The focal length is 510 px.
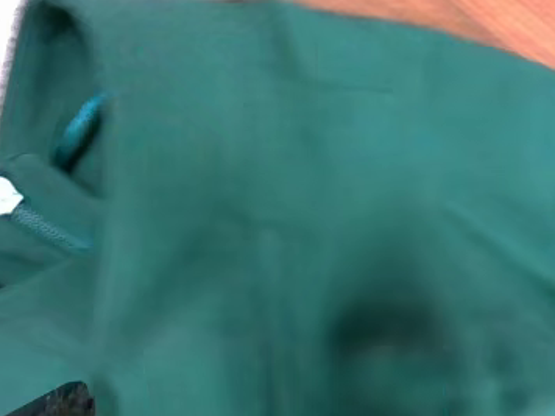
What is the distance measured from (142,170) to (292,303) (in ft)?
0.237

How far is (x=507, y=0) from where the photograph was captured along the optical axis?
0.191 meters

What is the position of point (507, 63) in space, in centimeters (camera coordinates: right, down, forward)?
(9.1, -5.8, 19.2)

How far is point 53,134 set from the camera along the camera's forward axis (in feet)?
0.558

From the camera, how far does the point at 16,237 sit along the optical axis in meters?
0.169

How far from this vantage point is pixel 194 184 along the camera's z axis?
0.177 meters

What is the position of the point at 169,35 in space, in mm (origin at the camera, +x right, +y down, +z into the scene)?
(-34, -55, 168)

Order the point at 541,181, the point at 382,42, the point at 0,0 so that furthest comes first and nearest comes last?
the point at 541,181
the point at 382,42
the point at 0,0

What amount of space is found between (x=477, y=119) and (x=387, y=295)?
3.11 inches

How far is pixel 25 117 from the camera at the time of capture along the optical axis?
0.547 ft

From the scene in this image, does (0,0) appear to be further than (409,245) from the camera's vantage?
No

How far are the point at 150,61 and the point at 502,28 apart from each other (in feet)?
0.437

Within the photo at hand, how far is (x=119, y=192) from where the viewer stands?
170 mm

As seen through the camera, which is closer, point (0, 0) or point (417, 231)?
point (0, 0)

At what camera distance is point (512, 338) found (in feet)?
0.700

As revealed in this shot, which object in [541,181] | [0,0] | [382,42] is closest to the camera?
[0,0]

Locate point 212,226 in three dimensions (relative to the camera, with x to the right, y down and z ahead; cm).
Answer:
(-2.2, 0.7, 18.2)

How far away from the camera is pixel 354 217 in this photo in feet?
0.628

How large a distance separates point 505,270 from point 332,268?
79 mm

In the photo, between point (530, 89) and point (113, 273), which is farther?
point (530, 89)

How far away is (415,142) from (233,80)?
0.235 feet

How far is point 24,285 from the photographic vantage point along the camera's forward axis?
0.172 m

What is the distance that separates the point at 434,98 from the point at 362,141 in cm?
3.3
